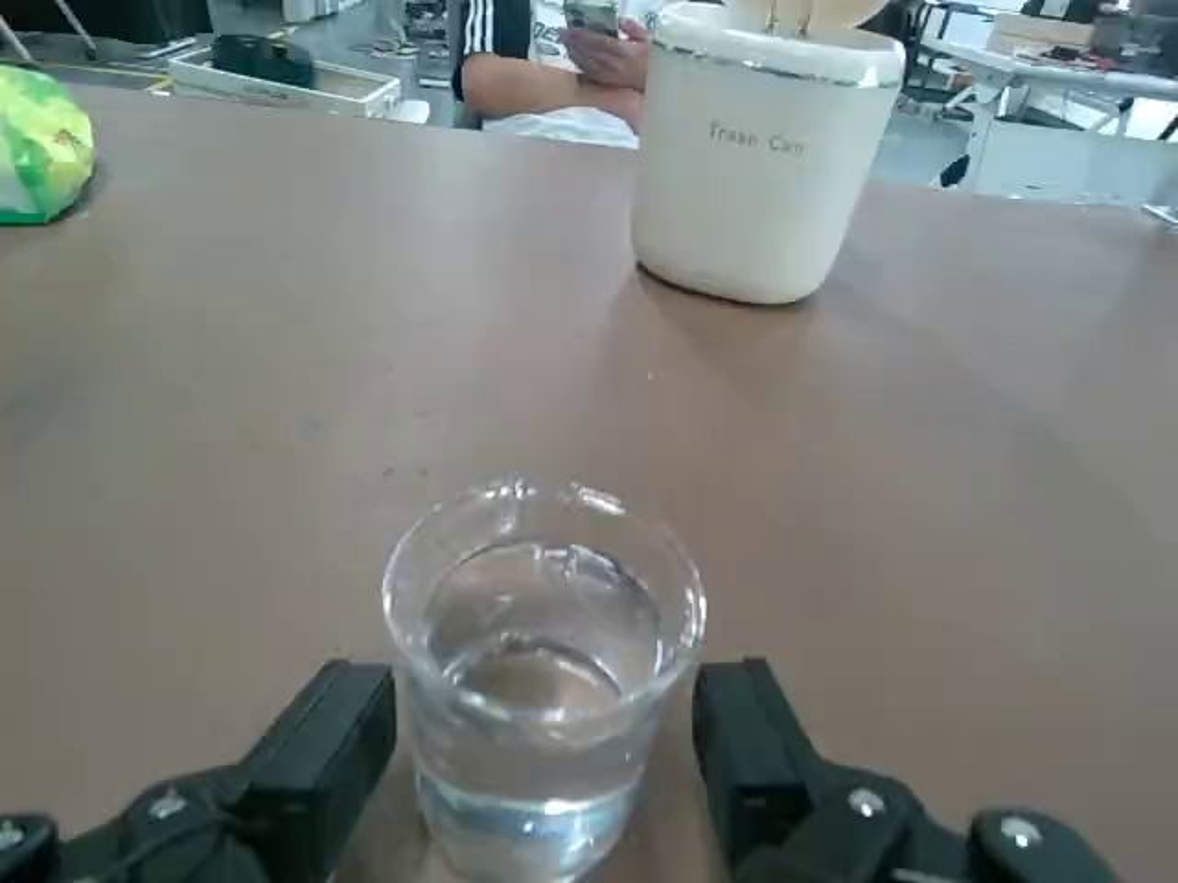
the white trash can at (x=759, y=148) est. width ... 0.121 metres.
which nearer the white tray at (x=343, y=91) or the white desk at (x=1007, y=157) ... The white tray.
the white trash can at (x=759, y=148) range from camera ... 0.352 metres.
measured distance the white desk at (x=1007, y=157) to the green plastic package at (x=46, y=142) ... 2.461 metres.
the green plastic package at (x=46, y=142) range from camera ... 0.395 metres.
